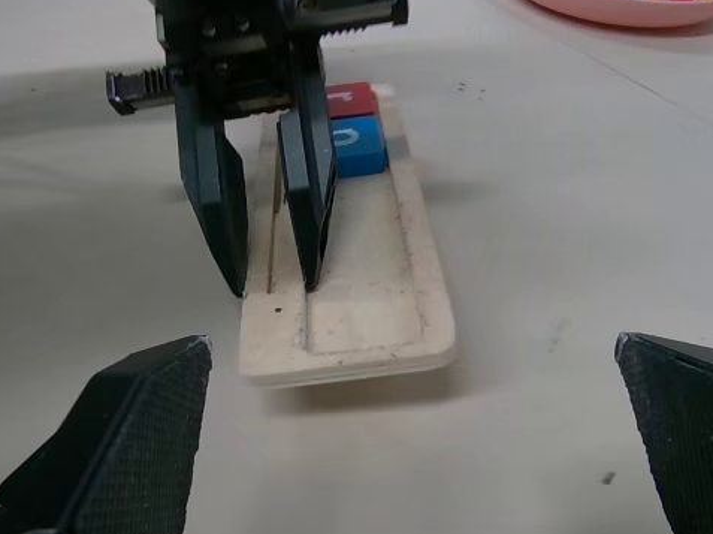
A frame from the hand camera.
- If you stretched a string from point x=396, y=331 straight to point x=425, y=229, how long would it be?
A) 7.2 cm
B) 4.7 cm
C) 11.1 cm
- B
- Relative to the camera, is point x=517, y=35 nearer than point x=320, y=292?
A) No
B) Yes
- A
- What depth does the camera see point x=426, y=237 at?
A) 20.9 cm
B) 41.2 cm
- A
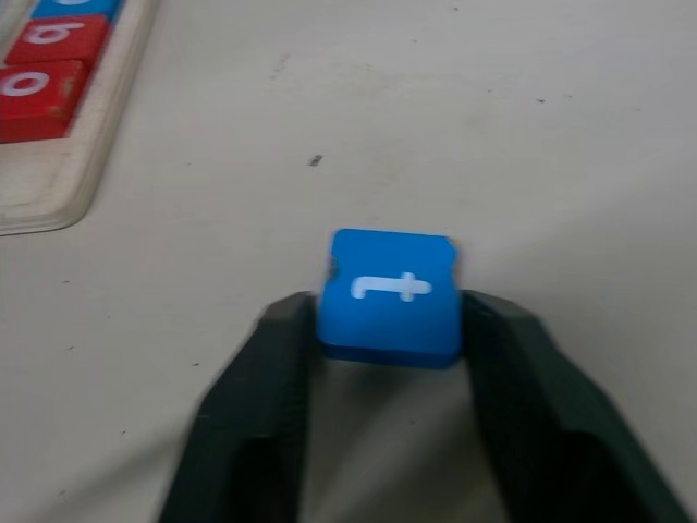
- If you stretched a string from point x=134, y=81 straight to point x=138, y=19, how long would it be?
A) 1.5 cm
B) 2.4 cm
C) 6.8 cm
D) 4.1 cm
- D
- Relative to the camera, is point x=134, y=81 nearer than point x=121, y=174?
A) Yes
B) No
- B
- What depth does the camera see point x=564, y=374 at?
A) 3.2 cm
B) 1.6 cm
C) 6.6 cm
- C
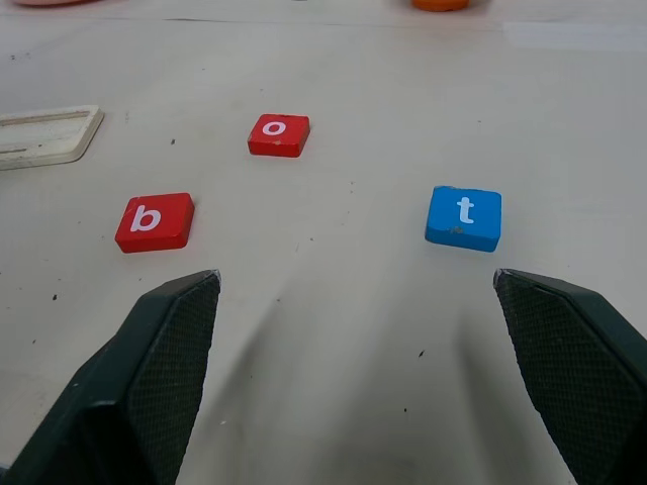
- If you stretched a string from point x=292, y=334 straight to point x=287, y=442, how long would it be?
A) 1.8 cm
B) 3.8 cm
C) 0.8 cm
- B
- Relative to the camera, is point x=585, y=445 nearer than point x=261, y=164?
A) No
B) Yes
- B
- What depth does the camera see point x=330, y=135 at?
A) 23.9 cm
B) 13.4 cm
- A
